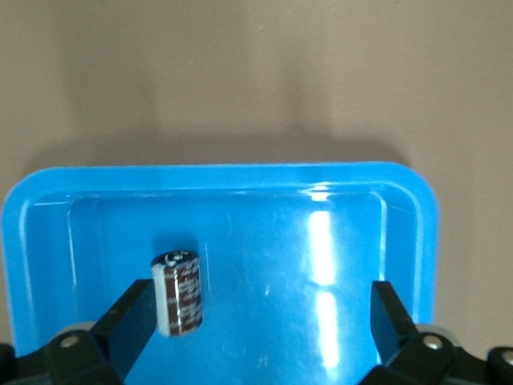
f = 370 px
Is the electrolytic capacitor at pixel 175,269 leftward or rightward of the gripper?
Left.

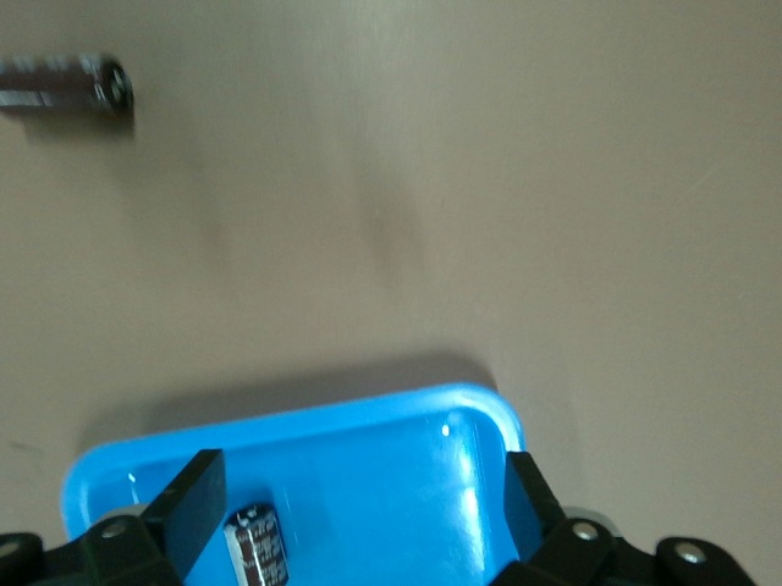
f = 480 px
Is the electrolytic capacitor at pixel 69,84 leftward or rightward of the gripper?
Left.

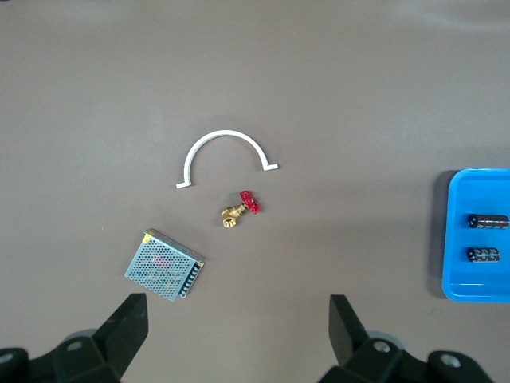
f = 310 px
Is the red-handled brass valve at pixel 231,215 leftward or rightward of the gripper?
Left.

